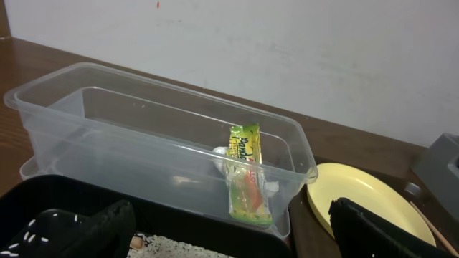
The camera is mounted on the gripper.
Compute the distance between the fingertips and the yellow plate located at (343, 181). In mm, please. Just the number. 374
